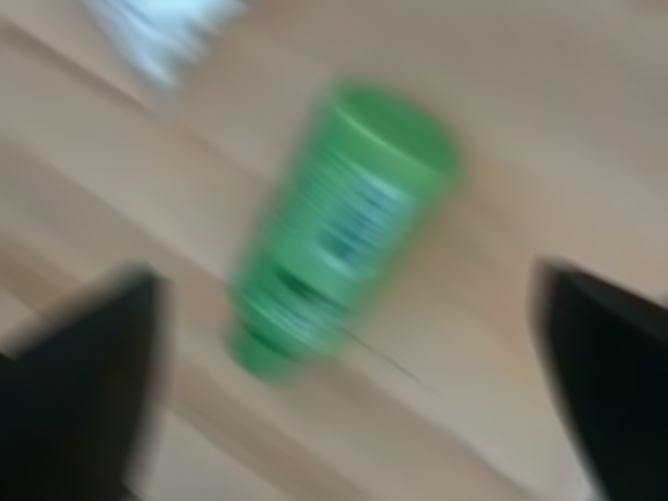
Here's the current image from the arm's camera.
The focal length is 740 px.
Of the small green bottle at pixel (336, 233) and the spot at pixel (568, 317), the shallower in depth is the spot at pixel (568, 317).
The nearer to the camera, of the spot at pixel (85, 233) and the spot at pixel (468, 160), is the spot at pixel (468, 160).
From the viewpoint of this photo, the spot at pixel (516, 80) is 0.180 m away.
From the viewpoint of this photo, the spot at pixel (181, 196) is 0.248 m away.
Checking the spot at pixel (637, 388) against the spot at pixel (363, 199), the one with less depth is the spot at pixel (637, 388).
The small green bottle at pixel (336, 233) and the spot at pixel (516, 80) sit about 0.058 m from each other.
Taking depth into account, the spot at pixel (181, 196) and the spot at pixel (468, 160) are 0.102 m apart.
